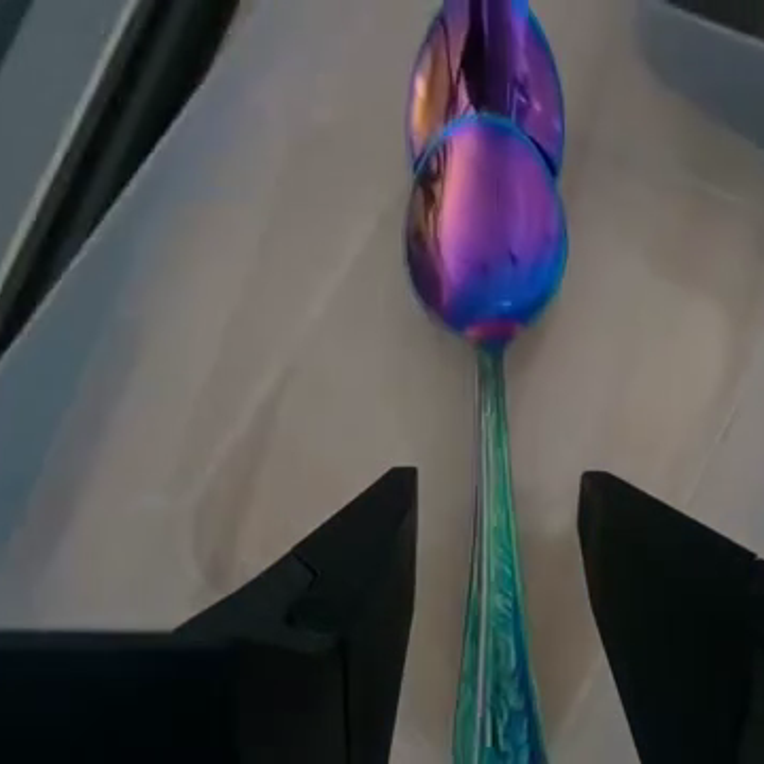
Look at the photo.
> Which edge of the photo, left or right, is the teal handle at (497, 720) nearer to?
Right
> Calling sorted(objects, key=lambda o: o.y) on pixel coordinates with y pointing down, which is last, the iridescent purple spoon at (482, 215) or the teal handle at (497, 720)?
The teal handle
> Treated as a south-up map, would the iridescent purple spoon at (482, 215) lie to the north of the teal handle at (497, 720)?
No
